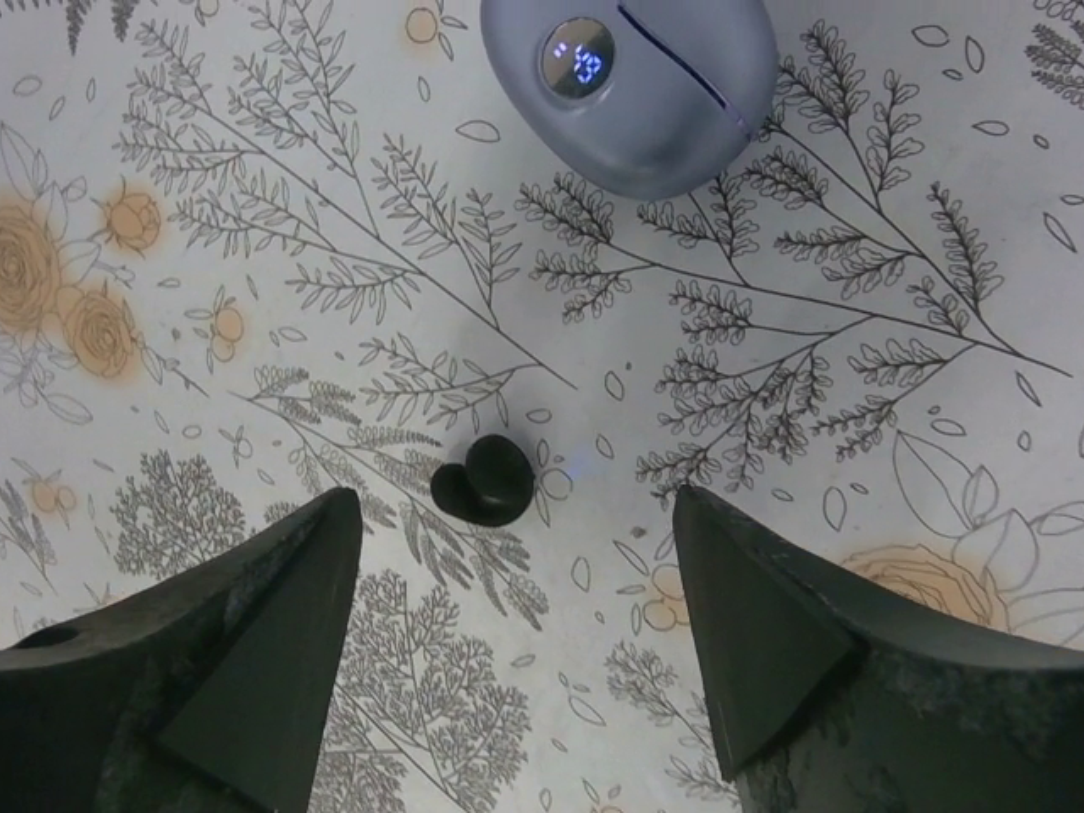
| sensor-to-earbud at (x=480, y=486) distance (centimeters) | 18.0 |
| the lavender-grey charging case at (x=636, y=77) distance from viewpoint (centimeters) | 13.7 |
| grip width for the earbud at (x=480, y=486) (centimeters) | 2.4 |
